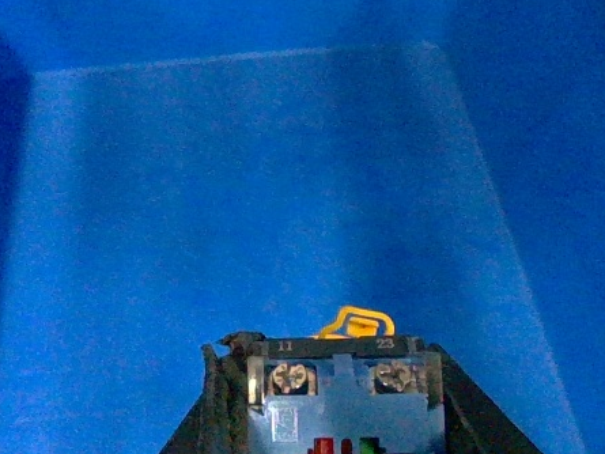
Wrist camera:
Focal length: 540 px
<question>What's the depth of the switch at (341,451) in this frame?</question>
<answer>About 8.0 cm.</answer>
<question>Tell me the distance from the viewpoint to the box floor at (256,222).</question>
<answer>About 31.8 cm.</answer>
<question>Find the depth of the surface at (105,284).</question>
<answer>About 29.9 cm.</answer>
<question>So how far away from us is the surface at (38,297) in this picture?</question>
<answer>About 29.5 cm.</answer>
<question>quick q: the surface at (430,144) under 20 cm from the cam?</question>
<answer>No.</answer>
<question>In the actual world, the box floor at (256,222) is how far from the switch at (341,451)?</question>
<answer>About 24.2 cm.</answer>
